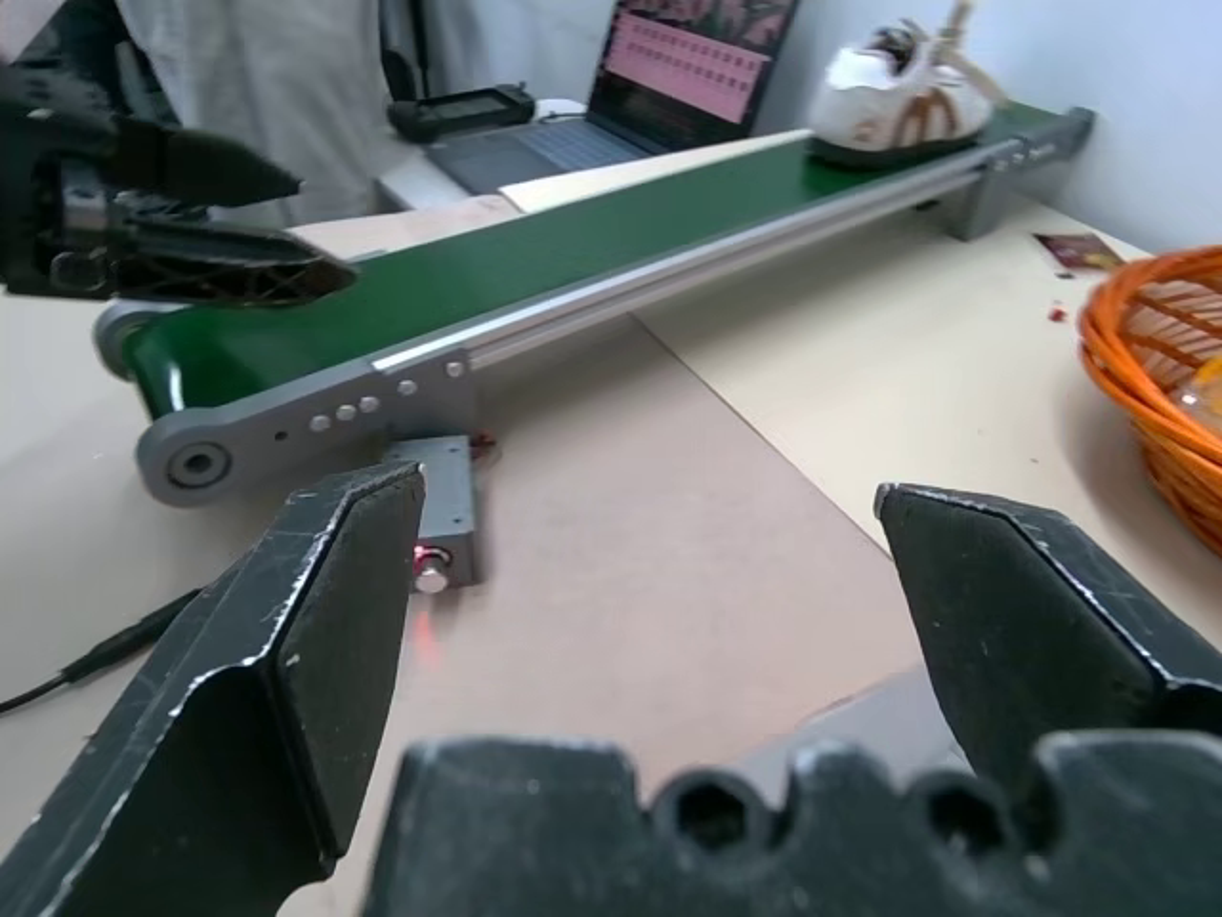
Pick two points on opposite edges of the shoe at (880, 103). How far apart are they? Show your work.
Actual size ≈ 12.3 cm
Opposite edges: (811, 129), (978, 68)
Apparent size = √((978 − 811)² + (129 − 68)²) = 178 px
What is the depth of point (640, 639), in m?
0.29
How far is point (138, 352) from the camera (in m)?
0.31
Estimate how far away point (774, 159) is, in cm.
50.2
